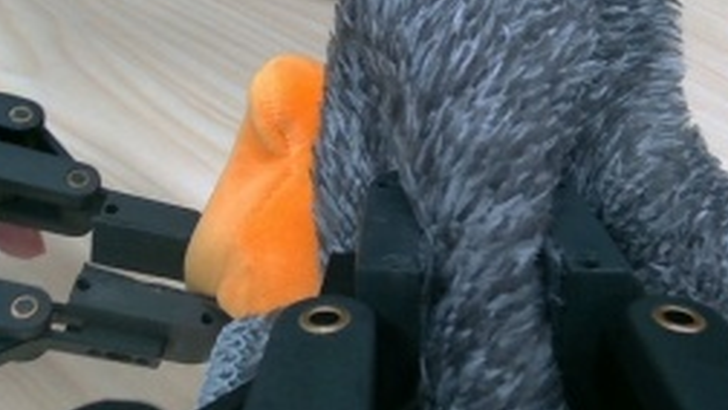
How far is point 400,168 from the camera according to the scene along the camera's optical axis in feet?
0.295

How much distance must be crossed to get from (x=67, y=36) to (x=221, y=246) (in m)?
0.229

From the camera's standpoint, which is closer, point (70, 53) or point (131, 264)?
point (131, 264)

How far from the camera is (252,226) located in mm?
118

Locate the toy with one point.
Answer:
(264, 194)

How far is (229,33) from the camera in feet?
0.987

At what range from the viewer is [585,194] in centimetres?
9.4

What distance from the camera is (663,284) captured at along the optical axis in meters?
0.090

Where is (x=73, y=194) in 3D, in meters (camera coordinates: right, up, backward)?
(-0.069, 0.003, -0.155)

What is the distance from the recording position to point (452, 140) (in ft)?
0.270

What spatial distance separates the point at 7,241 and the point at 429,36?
0.139m

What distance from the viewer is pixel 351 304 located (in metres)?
0.074

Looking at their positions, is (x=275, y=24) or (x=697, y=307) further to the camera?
(x=275, y=24)

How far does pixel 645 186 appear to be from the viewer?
9.4cm

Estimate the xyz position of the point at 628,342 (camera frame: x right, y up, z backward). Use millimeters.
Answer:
(29, -15, -68)

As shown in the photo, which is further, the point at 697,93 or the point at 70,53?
the point at 70,53

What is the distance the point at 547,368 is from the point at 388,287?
22 millimetres
